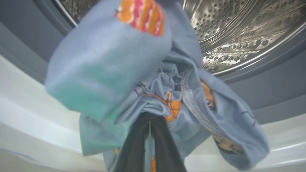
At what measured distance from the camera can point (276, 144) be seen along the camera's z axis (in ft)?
0.423

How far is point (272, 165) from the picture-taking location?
14.0cm

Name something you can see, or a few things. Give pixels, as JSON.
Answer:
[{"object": "clothes", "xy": [107, 66]}, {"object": "steel drum", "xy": [238, 35]}, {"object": "grey-blue gasket", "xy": [275, 88]}]
